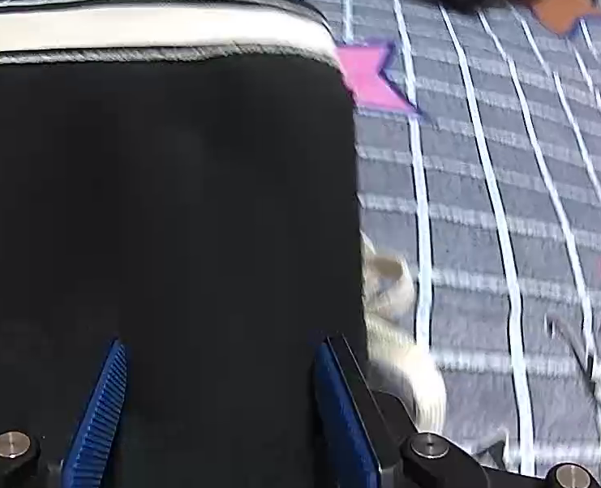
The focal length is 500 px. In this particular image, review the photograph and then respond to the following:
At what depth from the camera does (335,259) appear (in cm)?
15.1

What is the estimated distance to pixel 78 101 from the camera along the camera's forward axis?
18.5 cm

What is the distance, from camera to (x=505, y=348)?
194mm

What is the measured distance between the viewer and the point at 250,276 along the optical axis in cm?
14.4

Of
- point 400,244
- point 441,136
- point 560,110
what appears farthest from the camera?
point 560,110

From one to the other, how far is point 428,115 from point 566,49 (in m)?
0.23

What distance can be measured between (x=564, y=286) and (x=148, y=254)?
19.1 cm

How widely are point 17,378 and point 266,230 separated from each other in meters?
0.09

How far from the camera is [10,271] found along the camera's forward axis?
0.461 feet

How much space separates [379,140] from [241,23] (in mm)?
102

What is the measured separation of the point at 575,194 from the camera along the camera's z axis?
0.875ft

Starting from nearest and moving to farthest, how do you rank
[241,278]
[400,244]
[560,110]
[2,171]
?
1. [241,278]
2. [2,171]
3. [400,244]
4. [560,110]

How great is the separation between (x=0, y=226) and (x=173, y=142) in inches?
2.70

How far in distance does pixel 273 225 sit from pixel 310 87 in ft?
0.22

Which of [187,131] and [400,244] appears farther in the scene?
[400,244]

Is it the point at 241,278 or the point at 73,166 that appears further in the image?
the point at 73,166

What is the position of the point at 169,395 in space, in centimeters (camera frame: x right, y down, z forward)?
(-3.3, 4.0, 12.3)

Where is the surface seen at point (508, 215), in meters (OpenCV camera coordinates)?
(0.109, -0.014, 0.246)

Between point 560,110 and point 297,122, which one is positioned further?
point 560,110

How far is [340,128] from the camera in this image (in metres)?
0.18

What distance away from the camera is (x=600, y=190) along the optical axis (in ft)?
0.90

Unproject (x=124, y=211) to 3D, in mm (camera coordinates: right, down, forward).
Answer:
(-57, -10, 155)

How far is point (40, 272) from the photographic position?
141 mm
